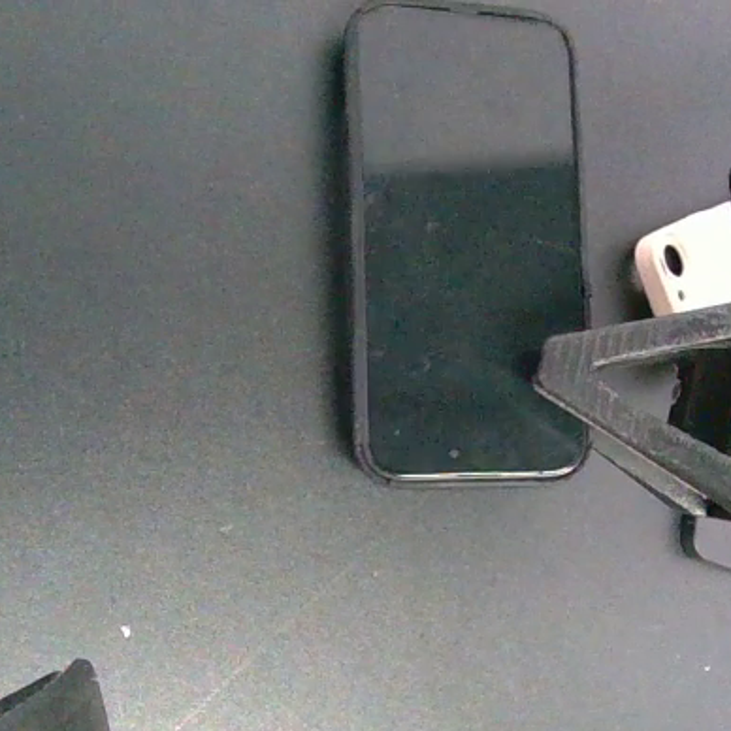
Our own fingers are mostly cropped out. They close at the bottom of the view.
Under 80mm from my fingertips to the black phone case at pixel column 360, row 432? No.
